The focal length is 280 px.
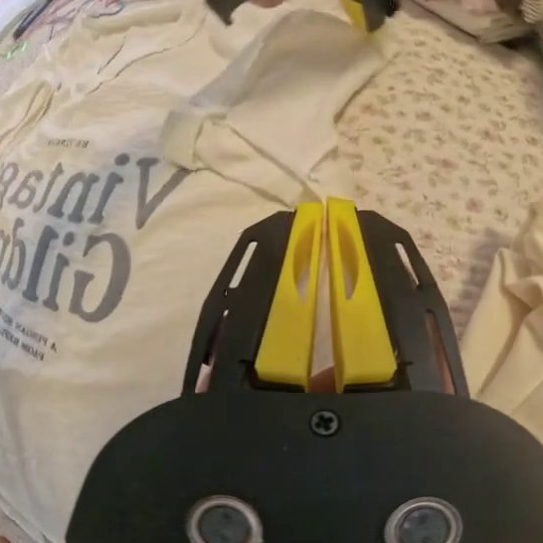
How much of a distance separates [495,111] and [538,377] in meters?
0.244

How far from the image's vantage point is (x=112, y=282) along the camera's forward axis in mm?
203

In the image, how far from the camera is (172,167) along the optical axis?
21.6 cm

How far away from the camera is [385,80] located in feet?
0.673

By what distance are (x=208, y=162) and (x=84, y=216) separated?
0.416 feet

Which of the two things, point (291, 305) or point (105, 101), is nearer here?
point (291, 305)

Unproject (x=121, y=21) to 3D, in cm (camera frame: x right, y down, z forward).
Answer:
(-26.6, -36.4, 29.2)

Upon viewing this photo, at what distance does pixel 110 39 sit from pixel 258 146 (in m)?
0.353

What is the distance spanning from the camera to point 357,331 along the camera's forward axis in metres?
0.070

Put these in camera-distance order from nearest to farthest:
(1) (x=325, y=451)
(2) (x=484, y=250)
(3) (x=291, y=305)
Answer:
1. (1) (x=325, y=451)
2. (3) (x=291, y=305)
3. (2) (x=484, y=250)

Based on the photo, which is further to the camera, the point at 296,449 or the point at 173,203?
the point at 173,203

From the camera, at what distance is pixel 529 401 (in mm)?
87

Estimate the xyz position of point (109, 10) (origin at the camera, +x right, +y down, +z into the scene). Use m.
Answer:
(-0.333, -0.436, 0.318)

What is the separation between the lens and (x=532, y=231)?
9.8 cm

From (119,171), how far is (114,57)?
0.207 m

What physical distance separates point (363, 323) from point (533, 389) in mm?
103

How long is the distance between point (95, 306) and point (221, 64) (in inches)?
10.06

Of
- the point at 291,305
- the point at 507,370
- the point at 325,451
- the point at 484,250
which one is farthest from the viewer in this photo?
the point at 484,250

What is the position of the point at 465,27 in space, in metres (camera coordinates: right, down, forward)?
(0.221, -0.279, 0.183)

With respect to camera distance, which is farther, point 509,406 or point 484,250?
point 484,250

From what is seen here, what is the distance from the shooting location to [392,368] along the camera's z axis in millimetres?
62

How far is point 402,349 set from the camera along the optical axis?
6.4 centimetres

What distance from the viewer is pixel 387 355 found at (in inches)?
2.54
